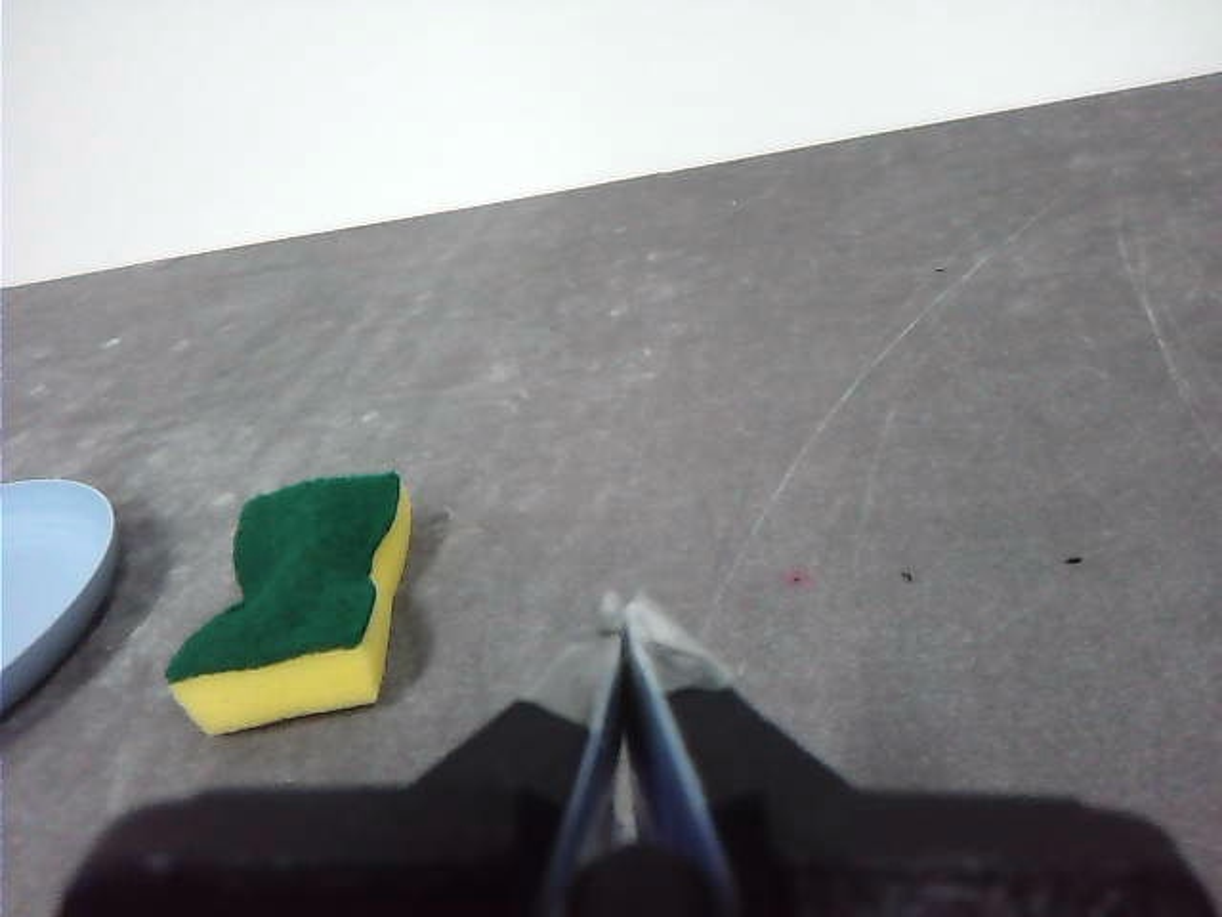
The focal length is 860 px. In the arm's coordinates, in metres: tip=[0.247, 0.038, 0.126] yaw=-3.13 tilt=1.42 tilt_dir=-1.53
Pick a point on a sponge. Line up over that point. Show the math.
Sponge: pixel (302, 600)
Going straight down, the gripper lands: below the picture
Error right in the picture ≈ -0.127 m
Error up in the picture ≈ 0.131 m
Picture right, in the arm's axes = (cos(yaw), sin(yaw)) = (cos(-3.13), sin(-3.13)) = (-1.000, -0.012)
Picture up, in the arm's axes = (-sin(yaw), cos(yaw)) = (0.012, -1.000)
Move = error right * picture right + error up * picture up = -0.127 * (-1.000, -0.012) + 0.131 * (0.012, -1.000) = (0.129, -0.129) m
Target = tip + move = (0.247, 0.038) + (0.129, -0.129) = (0.376, -0.091) m
Length of the move = sqrt(0.129^2 + (-0.129)^2) = 0.182 m
Lined up before moving (within 0.02 m)? 0.182 >= 0.02, so no
